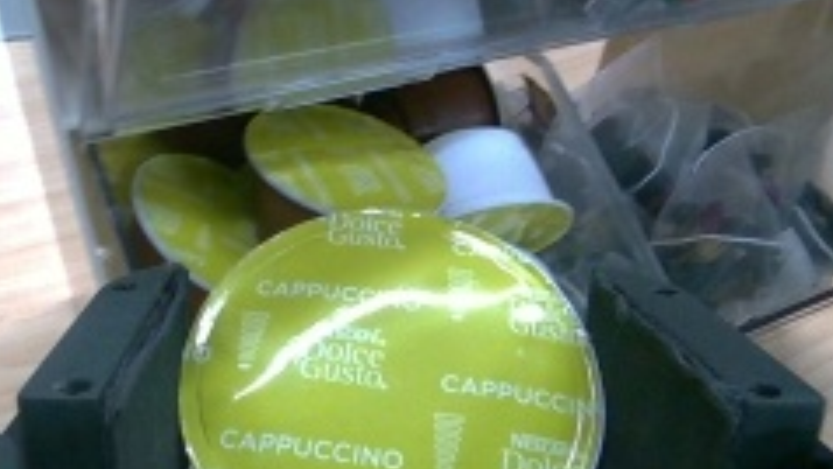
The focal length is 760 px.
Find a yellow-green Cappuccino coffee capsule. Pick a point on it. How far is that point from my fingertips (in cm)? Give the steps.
Where the fingertips would meet: pixel (407, 349), depth ≈ 11.2 cm
Yellow-green Cappuccino coffee capsule: pixel (393, 418), depth ≈ 8.8 cm
Forward = object depth − fingertip depth = 8.8 − 11.2 = -2.4 cm
Right of the fingertips ≈ -0.4 cm
Down from the fingertips ≈ 0.7 cm
Straight-line distance = √(forward² + right² + down²) = √((-2.4)² + (-0.4)² + 0.7²) = 2.5 cm
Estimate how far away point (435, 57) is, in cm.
18.7
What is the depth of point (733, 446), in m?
0.071
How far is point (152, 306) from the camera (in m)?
0.090
